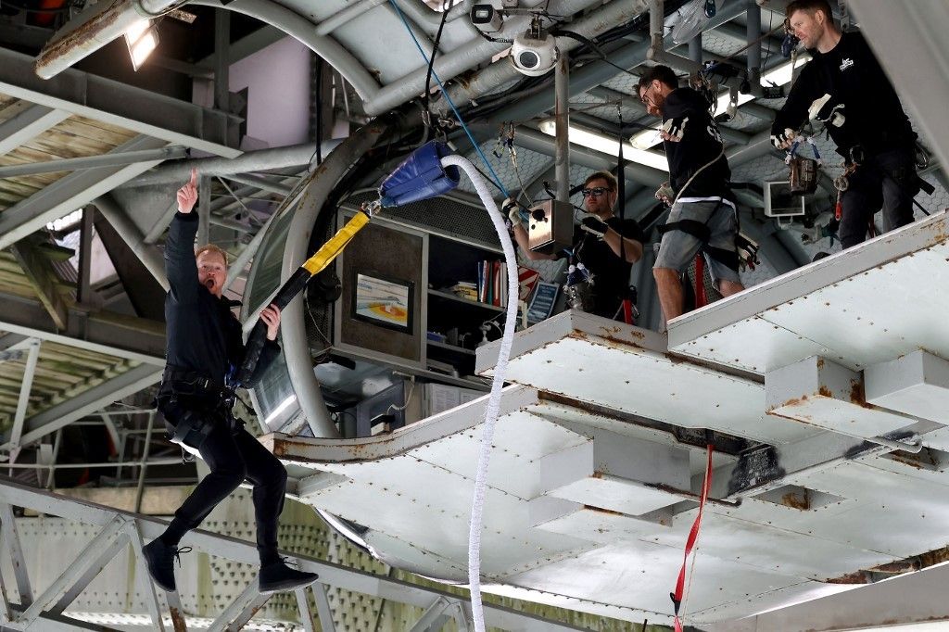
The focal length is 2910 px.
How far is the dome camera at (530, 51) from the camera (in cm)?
1685.9
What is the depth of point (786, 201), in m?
22.016
